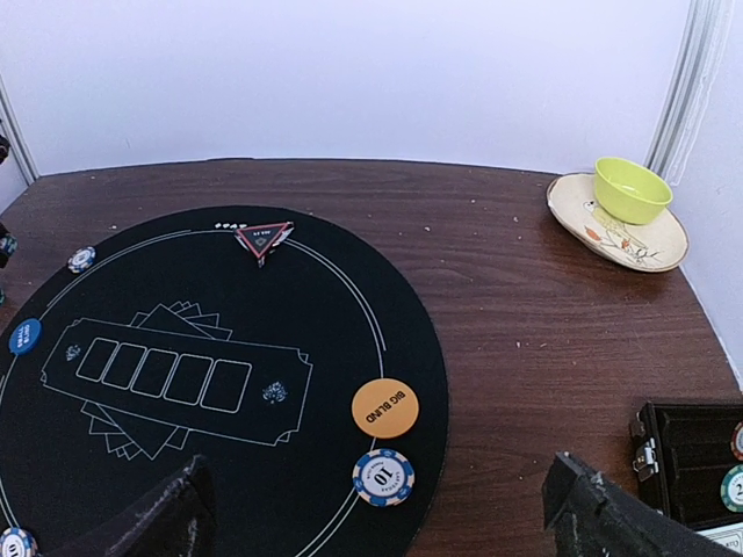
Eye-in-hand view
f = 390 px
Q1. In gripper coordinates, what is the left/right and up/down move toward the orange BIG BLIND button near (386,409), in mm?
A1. right 4 millimetres; down 112 millimetres

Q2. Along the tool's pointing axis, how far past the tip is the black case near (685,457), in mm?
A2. 76 millimetres

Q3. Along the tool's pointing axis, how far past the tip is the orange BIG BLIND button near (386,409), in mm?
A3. 151 millimetres

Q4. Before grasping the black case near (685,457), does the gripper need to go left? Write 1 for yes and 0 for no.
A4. 0

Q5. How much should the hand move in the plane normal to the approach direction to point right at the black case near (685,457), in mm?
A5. right 230 millimetres; down 123 millimetres

